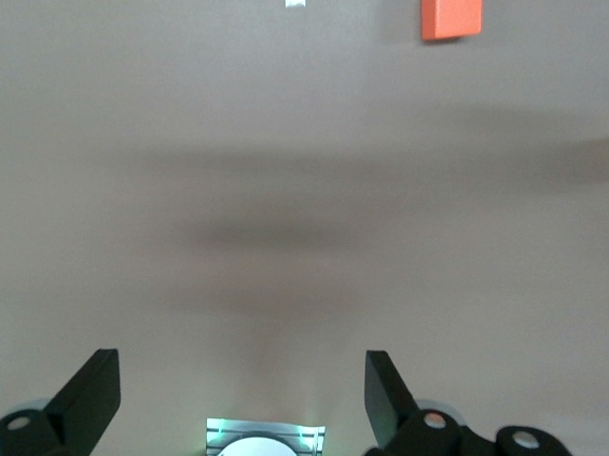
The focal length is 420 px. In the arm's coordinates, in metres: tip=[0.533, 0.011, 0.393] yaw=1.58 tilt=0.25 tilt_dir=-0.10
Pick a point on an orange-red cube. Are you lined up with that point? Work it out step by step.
Orange-red cube: at (452, 9)
Going straight down, the gripper lands at: (269, 147)
Gap right in the picture ≈ 0.200 m
Gap up in the picture ≈ 0.159 m
Picture right, in the arm's axes = (cos(yaw), sin(yaw)) = (cos(1.58), sin(1.58)) = (-0.009, 1.000)
Picture up, in the arm's axes = (-sin(yaw), cos(yaw)) = (-1.000, -0.009)
Move = gap right × picture right + gap up × picture up = 0.200 × (-0.009, 1.000) + 0.159 × (-1.000, -0.009) = (-0.161, 0.199) m
Goal = tip + move = (0.533, 0.011) + (-0.161, 0.199) = (0.372, 0.210) m
Length of the move = √((-0.161)² + 0.199²) = 0.256 m
Lined up (within 0.02 m)? 0.256 ≥ 0.02, so no
